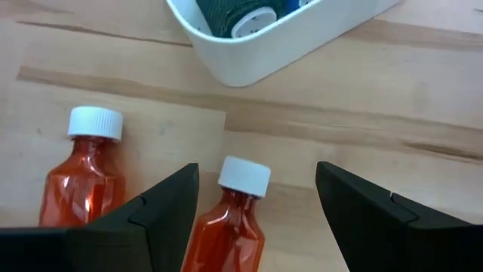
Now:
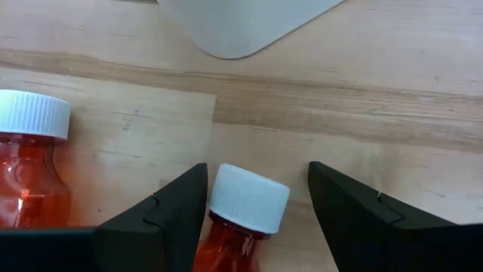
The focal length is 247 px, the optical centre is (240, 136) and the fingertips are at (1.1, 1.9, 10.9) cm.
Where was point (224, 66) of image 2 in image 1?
[232, 92]
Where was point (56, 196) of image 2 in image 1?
[116, 180]
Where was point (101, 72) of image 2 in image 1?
[143, 93]
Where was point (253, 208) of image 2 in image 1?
[248, 181]
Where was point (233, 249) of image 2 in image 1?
[238, 206]
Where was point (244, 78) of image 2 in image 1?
[246, 101]
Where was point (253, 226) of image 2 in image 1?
[249, 191]
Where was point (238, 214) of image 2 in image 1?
[238, 185]
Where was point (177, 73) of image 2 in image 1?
[198, 96]
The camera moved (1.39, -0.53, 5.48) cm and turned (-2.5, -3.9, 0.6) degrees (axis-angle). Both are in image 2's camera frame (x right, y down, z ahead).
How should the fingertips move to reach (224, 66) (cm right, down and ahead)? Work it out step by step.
Match in image 1: (232, 92)
Lens distortion: small
With the camera's turn undone = (232, 92) rotated by (2.5, 3.9, -0.6) degrees = (248, 81)
Shift in x = 248 - 224 = 24 px
Pixels from centre = 248 - 240 = 8 px
Depth = (focal length * move right - pixels from centre * move ahead) / shift = (247 * 1.39 - 8 * 5.48) / 24 = (343.33 - 43.84) / 24 = 299.49 / 24 = 12.5 cm
Right of the camera = (x - centre x) * depth / focal length = (224 - 240) * 12.5 / 247 = -0.8 cm
Down from the camera = (y - centre y) * depth / focal length = (66 - 136) * 12.5 / 247 = -3.5 cm
Offset = (right, down, depth) - fingertips = (-0.8, -3.5, 12.5) - (1.1, 1.9, 10.9) = (-1.9, -5.4, 1.6) cm
If I closed now, would that point be between the fingertips? no
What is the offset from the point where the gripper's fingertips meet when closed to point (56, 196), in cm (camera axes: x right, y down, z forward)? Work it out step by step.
Match in image 1: (116, 180)
Lens distortion: small
With the camera's turn undone = (116, 180) rotated by (2.5, 3.9, -0.6) degrees = (138, 169)
Shift in x = 138 - 56 = 82 px
Pixels from centre = 138 - 240 = -102 px
Depth = (focal length * move right - pixels from centre * move ahead) / shift = (247 * 1.39 - (-102) * 5.48) / 82 = (343.33 - (-558.96)) / 82 = 902.29 / 82 = 11.0 cm
Right of the camera = (x - centre x) * depth / focal length = (56 - 240) * 11.0 / 247 = -8.2 cm
Down from the camera = (y - centre y) * depth / focal length = (196 - 136) * 11.0 / 247 = 2.7 cm
Offset = (right, down, depth) - fingertips = (-8.2, 2.7, 11.0) - (1.1, 1.9, 10.9) = (-9.3, 0.8, 0.1) cm
If I closed now, would that point be between the fingertips? no
